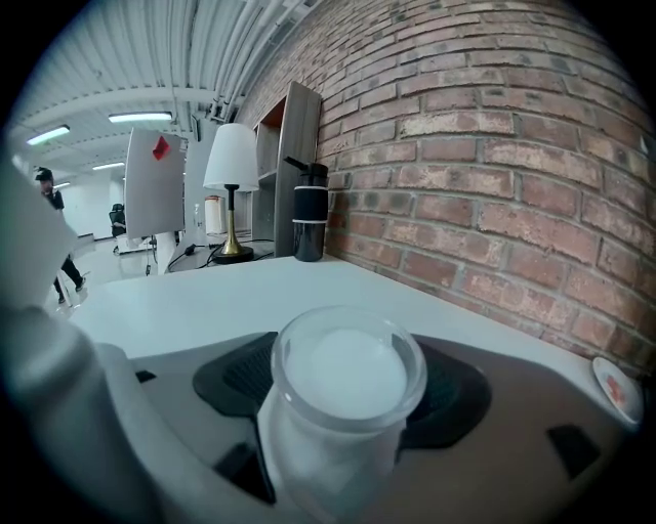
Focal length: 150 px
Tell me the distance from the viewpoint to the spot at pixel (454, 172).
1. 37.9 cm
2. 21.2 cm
2
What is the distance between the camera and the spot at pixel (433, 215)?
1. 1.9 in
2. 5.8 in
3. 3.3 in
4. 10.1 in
4
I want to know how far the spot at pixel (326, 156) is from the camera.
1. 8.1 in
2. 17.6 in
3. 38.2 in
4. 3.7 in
2
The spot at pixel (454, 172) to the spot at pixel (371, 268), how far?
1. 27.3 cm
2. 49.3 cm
1
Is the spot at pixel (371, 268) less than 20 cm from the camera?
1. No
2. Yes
1
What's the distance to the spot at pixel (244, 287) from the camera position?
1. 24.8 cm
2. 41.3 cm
1
